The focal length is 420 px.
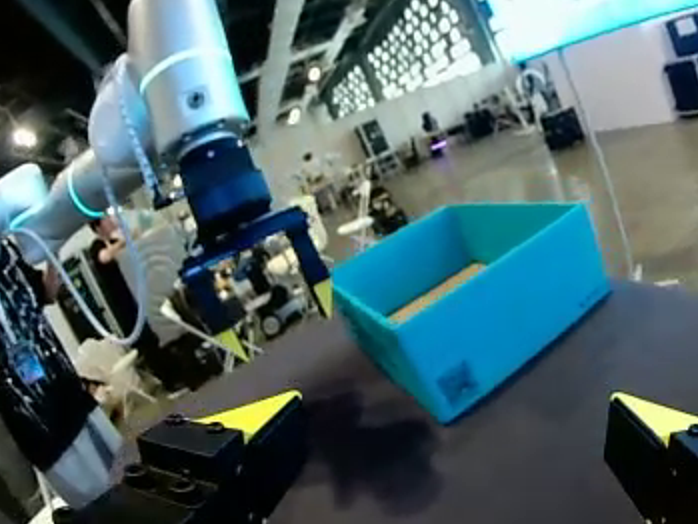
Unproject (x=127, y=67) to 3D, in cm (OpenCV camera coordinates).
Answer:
(-23.0, -18.0, 34.0)

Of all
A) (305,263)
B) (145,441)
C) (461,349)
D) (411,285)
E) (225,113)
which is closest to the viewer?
(145,441)

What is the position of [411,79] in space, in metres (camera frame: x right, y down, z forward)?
(0.946, -3.131, 6.699)

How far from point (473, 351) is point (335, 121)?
6.841m

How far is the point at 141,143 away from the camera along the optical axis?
0.356 metres

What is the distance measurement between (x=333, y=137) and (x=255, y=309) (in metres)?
4.006

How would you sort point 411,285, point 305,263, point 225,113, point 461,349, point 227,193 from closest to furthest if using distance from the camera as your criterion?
point 227,193, point 225,113, point 305,263, point 461,349, point 411,285

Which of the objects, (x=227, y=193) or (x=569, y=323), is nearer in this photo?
(x=227, y=193)

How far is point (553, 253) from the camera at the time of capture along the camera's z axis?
0.463 metres

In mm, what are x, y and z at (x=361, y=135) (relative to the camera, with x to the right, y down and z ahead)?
(143, -2067, 6713)

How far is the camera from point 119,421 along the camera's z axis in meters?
3.327

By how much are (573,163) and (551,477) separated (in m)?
4.728

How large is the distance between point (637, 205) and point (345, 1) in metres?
6.148

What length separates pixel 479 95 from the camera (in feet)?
20.294

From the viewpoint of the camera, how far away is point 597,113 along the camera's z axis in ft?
14.908

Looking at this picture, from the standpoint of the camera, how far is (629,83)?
13.209ft

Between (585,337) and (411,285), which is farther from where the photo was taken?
(411,285)

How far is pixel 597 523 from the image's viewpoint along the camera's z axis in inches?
9.41

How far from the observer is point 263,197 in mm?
333

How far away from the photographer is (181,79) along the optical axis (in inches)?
13.07

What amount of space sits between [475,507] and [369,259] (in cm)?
51.5

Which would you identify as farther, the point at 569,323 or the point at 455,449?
the point at 569,323

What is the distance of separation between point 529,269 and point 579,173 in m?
4.055
